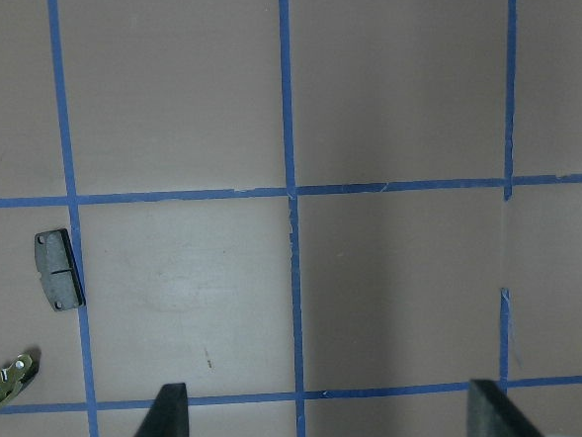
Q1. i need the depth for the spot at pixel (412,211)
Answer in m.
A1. 0.515m

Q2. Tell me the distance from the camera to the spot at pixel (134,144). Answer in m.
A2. 0.495m

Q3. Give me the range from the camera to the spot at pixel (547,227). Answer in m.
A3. 0.524m

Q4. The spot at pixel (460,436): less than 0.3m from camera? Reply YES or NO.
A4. NO

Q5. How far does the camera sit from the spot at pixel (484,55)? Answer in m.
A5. 0.501m

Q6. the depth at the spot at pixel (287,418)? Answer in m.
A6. 0.535m

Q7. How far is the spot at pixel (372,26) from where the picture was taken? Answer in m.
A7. 0.493m

